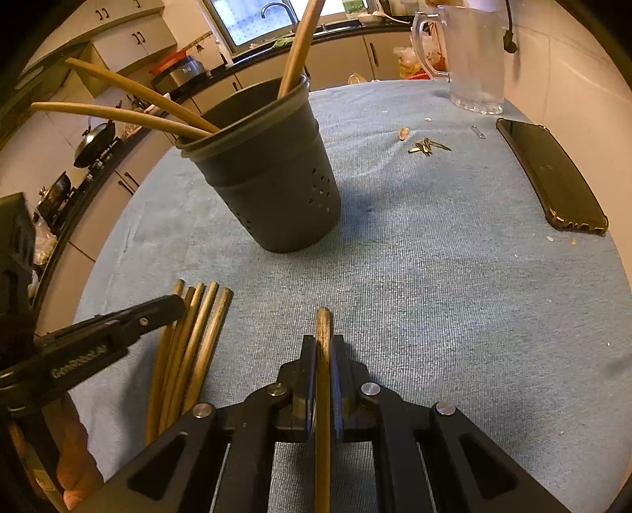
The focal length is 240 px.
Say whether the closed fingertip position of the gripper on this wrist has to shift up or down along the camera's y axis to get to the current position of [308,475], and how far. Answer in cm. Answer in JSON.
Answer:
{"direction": "down", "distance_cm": 6.6}

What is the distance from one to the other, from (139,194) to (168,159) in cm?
10.3

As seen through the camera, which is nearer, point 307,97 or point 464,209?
point 307,97

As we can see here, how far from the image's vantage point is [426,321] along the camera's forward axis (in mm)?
119

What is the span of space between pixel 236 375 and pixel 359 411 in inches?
3.64

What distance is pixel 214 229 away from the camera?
8.22 inches

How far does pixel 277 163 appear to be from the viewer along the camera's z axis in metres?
0.109

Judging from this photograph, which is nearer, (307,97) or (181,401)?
(307,97)

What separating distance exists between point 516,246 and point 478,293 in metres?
0.049

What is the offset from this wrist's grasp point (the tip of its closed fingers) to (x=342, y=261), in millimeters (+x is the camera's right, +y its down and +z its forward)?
(13, -47, 23)

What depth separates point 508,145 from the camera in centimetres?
16.2

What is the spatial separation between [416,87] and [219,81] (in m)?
1.340

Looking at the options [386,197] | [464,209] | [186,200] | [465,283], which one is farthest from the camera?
[186,200]

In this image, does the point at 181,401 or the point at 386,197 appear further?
the point at 386,197

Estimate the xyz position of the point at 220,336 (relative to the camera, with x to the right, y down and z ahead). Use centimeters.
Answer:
(-6.7, 3.9, 15.1)

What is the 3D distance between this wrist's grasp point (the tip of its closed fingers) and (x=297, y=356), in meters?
0.015

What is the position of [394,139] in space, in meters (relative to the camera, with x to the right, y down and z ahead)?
(0.073, -0.138, 0.203)

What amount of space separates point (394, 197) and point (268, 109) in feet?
0.370

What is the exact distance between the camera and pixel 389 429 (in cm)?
5.7

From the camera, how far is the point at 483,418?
0.278ft

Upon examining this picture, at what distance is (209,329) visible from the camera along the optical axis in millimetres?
151

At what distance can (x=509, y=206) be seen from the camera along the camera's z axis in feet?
0.440

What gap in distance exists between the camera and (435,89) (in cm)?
25.0

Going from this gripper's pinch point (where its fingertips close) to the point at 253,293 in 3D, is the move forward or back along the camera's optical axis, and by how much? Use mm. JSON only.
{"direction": "forward", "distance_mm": 31}

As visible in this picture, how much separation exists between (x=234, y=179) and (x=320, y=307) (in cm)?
8.6

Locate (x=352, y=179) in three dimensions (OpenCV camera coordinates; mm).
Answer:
(26, -82, 188)

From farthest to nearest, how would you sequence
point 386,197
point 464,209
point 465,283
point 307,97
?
point 386,197 > point 464,209 > point 465,283 > point 307,97
